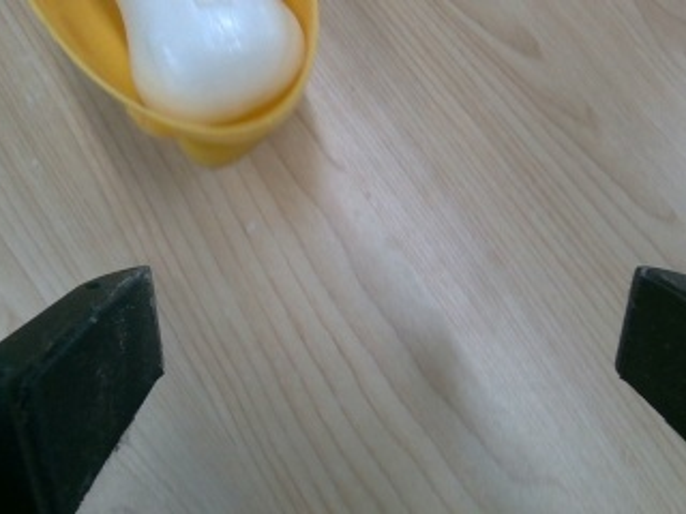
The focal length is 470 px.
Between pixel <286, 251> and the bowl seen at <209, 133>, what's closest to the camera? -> bowl seen at <209, 133>
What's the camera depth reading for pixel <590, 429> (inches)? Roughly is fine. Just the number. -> 6
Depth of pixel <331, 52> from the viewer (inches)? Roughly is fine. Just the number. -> 7
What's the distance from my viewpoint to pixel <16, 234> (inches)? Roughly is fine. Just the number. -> 7
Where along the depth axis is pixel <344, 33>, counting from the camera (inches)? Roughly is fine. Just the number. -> 7
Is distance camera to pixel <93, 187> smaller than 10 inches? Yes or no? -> Yes.
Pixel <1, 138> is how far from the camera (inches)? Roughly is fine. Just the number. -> 7
